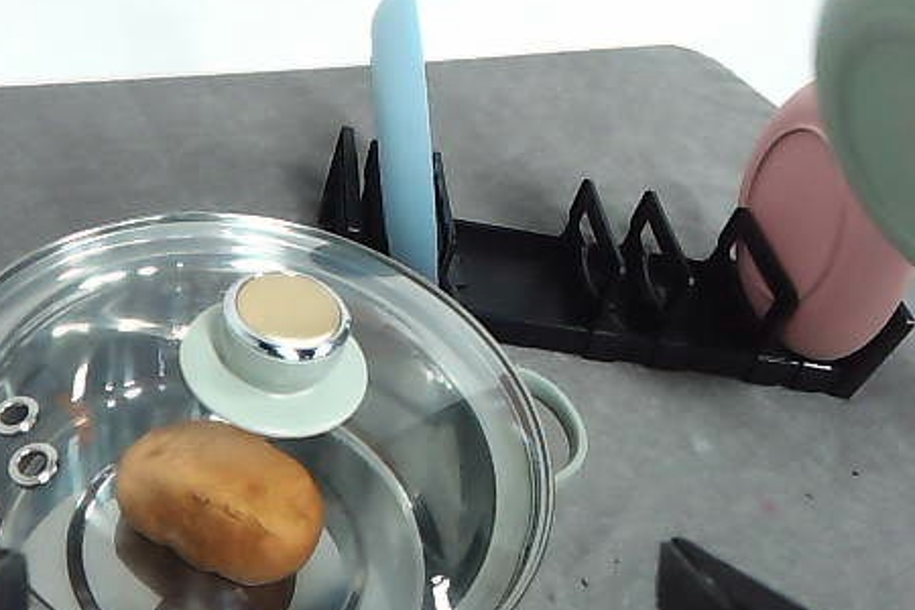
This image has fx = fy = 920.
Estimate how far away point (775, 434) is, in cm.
64.9
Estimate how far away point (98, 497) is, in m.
0.426
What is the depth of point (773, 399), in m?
0.675
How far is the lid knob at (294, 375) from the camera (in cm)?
32.7
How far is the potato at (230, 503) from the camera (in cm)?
40.5
